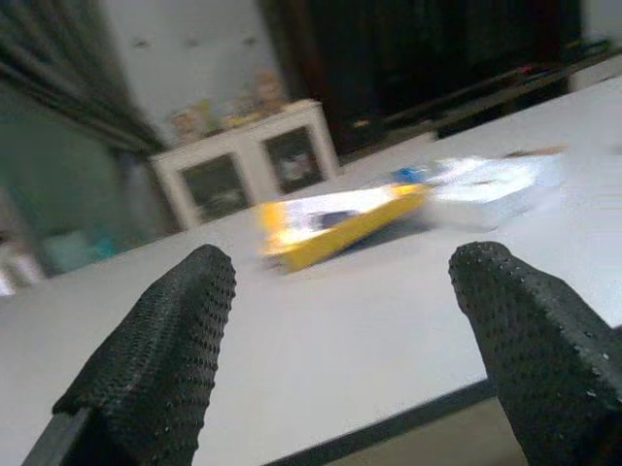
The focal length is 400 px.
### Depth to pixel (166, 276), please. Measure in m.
0.082 m

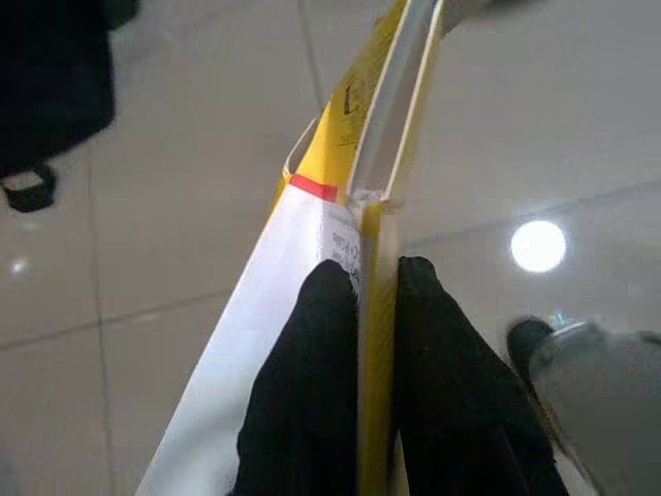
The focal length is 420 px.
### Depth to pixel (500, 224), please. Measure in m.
0.606 m

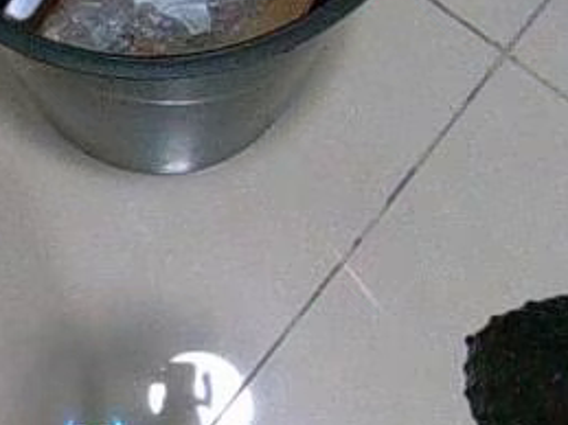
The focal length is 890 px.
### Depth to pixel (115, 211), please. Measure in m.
0.600 m

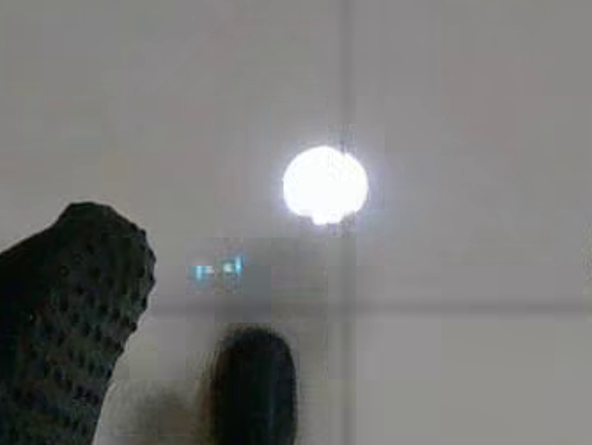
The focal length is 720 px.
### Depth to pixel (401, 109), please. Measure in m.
0.587 m

